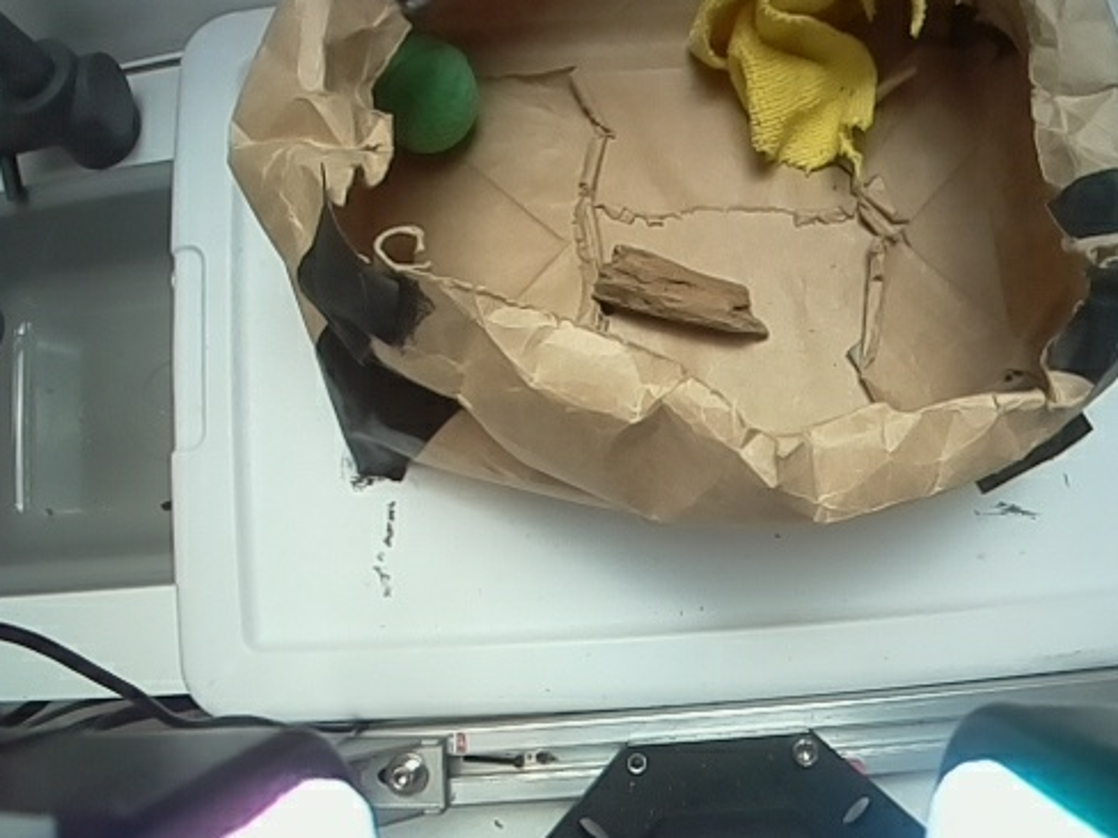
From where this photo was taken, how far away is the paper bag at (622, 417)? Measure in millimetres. Close to 180 mm.
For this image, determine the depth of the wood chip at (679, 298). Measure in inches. 11 in, roughly.
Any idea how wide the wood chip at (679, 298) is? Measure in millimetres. About 23 mm, judging by the image.
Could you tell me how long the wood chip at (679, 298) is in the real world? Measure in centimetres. Approximately 6 cm.
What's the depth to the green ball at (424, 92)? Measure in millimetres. Roughly 265 mm.
